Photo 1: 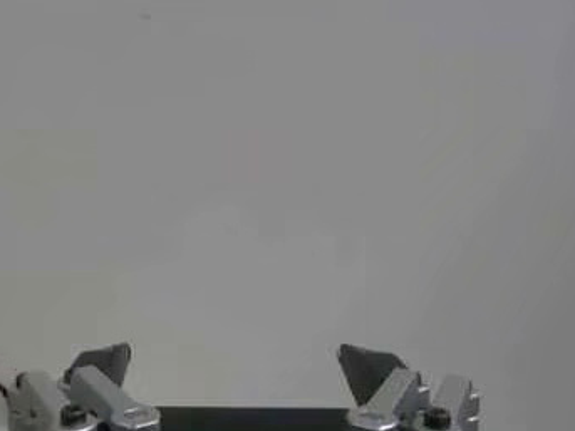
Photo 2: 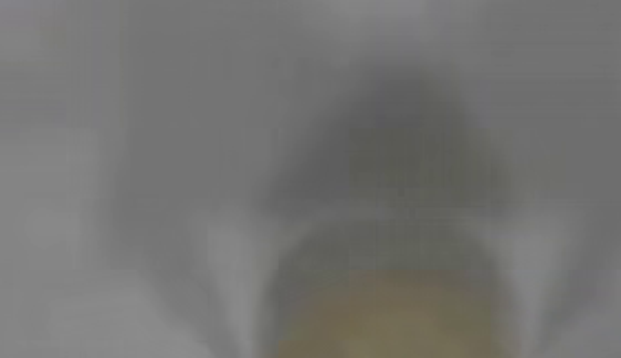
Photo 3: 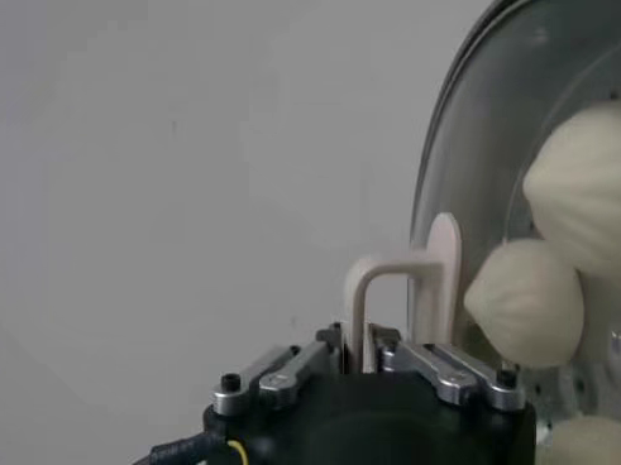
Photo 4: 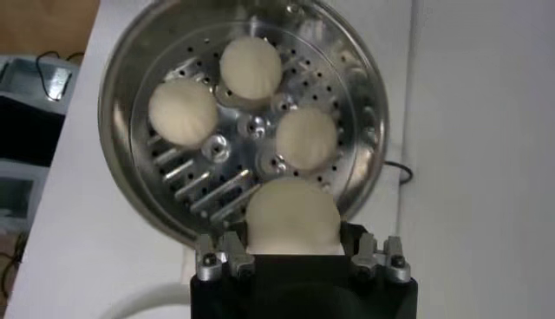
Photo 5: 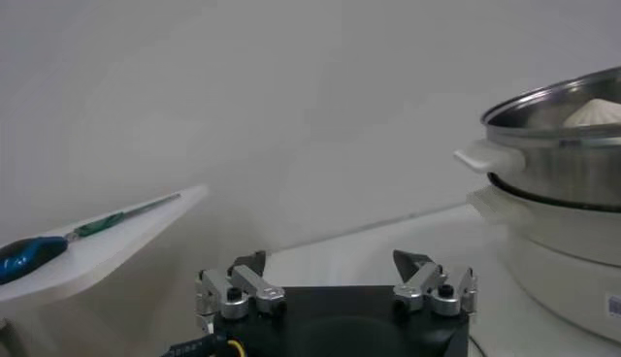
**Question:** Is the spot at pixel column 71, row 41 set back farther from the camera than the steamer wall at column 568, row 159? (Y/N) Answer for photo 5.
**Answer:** Y

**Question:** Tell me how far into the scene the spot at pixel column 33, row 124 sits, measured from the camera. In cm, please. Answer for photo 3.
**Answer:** 49.1

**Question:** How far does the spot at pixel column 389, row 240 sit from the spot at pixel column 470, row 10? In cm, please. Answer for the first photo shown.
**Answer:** 21.6

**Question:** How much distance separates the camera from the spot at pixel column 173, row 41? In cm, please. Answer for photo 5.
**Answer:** 61.2

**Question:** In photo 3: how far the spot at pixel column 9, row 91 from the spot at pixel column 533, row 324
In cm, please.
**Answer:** 57.5

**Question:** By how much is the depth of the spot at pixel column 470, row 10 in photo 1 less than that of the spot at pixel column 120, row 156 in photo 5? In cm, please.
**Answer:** 16.7

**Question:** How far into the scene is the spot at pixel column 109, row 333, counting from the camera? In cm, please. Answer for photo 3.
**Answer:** 50.1

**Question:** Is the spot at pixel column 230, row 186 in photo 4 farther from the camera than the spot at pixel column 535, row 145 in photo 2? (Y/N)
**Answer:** Y

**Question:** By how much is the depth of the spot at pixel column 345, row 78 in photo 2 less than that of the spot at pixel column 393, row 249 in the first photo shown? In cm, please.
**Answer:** 28.4

